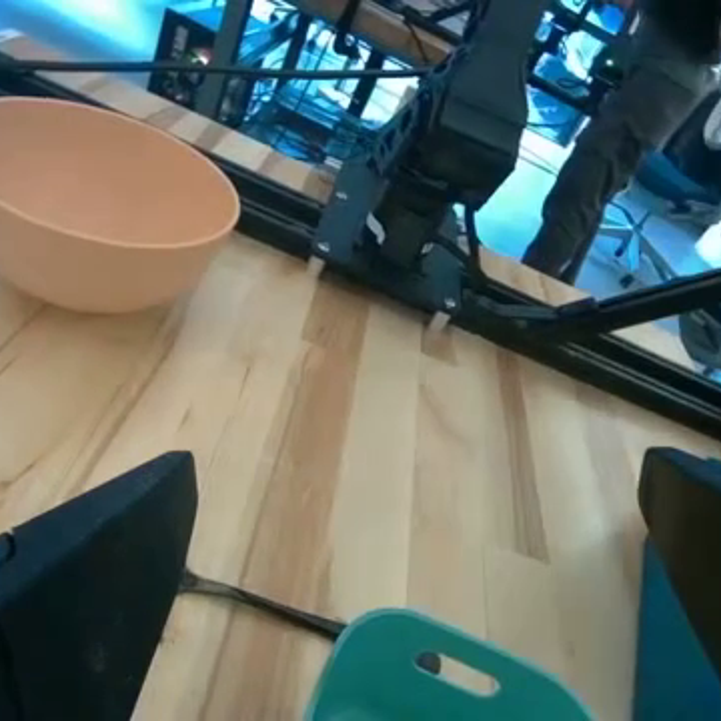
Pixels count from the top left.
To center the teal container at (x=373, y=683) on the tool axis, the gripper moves 0.9 centimeters to the left and 13.7 centimeters down.
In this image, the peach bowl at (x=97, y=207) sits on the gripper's left.
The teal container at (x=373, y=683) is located 16.4 centimeters from the end effector's fingertips.
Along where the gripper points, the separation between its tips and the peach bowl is 31.9 centimeters.
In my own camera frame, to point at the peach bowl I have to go up.
